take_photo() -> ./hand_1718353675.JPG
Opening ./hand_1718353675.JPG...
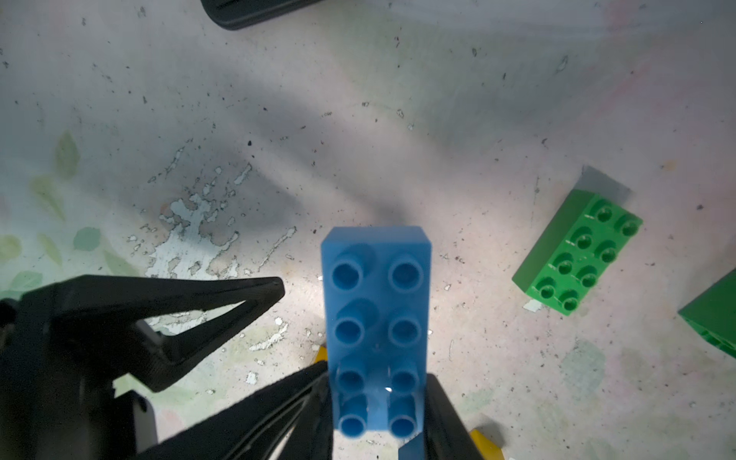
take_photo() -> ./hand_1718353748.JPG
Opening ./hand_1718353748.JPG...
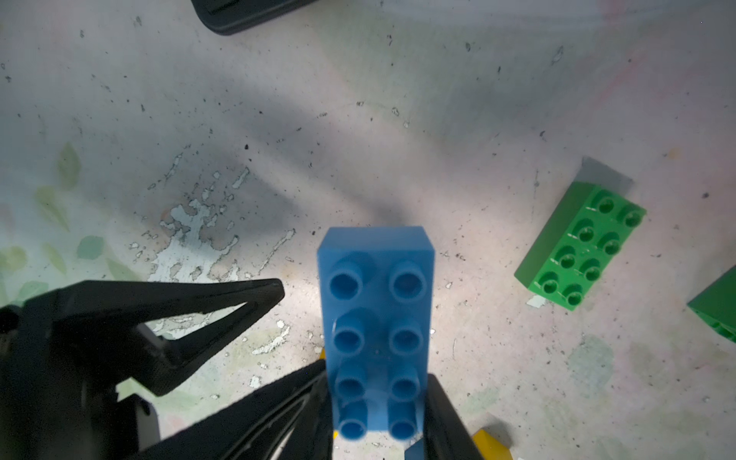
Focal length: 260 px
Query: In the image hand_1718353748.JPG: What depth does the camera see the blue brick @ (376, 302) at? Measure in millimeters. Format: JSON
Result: {"result_mm": 78}
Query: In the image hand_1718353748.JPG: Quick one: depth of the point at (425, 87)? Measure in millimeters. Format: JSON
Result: {"result_mm": 147}
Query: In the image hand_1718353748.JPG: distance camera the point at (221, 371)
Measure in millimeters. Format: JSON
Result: {"result_mm": 210}
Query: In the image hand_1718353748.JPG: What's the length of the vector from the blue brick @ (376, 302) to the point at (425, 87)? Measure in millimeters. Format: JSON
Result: {"result_mm": 123}
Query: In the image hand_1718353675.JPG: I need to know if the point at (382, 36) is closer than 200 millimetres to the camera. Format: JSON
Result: {"result": true}
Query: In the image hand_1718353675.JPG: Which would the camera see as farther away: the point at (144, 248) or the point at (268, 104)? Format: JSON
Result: {"result": "point at (144, 248)"}
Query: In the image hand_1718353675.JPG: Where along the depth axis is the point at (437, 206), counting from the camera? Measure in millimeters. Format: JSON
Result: {"result_mm": 169}
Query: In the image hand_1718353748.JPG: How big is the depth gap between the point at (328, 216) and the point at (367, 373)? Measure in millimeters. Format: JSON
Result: {"result_mm": 87}
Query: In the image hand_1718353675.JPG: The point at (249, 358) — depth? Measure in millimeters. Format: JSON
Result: {"result_mm": 210}
